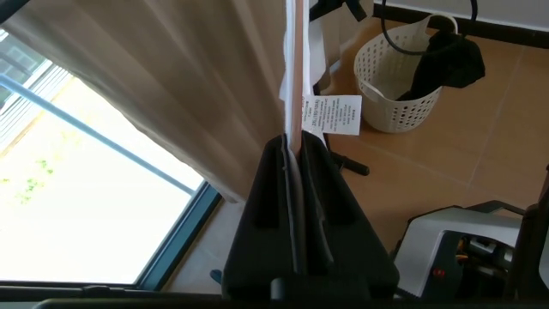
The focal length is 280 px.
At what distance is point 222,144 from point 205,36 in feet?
1.266

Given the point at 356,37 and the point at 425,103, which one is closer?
the point at 425,103

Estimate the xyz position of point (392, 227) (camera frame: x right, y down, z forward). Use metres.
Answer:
(0.513, 0.308, 1.163)

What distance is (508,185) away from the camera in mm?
1110

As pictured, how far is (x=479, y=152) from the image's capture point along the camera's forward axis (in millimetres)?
1202

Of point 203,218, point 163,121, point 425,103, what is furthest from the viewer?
point 203,218

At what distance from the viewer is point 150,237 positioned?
1339 mm

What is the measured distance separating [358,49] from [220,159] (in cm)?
112.8

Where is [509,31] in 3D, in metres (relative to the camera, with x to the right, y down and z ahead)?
(1.169, -0.601, 1.344)

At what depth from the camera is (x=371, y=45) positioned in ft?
4.135

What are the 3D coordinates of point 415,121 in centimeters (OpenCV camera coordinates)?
(64.5, -14.6, 122.9)

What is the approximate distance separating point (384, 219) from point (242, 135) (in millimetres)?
707

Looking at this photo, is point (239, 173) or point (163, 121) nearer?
point (163, 121)

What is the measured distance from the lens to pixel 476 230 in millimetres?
876

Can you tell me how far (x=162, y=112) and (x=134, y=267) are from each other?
3.124 feet

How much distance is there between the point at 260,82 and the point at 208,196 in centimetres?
69.1

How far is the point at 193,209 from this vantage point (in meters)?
1.428

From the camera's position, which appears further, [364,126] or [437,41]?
[364,126]

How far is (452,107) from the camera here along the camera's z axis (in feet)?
4.351

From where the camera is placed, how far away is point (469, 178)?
1163 mm

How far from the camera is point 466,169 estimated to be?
118.5 centimetres

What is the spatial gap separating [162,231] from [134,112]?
931 mm

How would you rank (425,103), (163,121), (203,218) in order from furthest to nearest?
(203,218) > (425,103) > (163,121)
